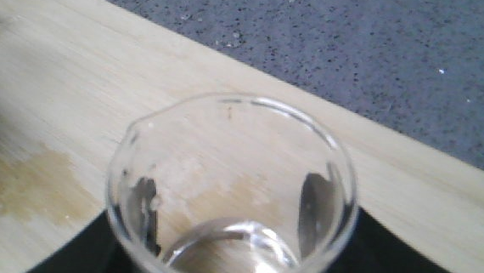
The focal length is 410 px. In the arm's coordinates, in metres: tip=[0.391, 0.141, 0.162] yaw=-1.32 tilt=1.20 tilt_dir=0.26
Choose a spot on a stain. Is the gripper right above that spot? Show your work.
Stain: pixel (18, 184)
Spot straight below the gripper: (238, 238)
Error right in the picture ~ -0.081 m
Error up in the picture ~ 0.028 m
Picture right, in the arm's axes = (cos(yaw), sin(yaw)) = (cos(-1.32), sin(-1.32)) = (0.248, -0.969)
Picture up, in the arm's axes = (-sin(yaw), cos(yaw)) = (0.969, 0.248)
Move = error right * picture right + error up * picture up = -0.081 * (0.248, -0.969) + 0.028 * (0.969, 0.248) = (0.007, 0.085) m
Target = tip + move = (0.391, 0.141) + (0.007, 0.085) = (0.398, 0.226) m
Distance to move = sqrt(0.007**2 + 0.085**2) = 0.085 m
Lined up (within 0.02 m)? 0.085 >= 0.02, so no
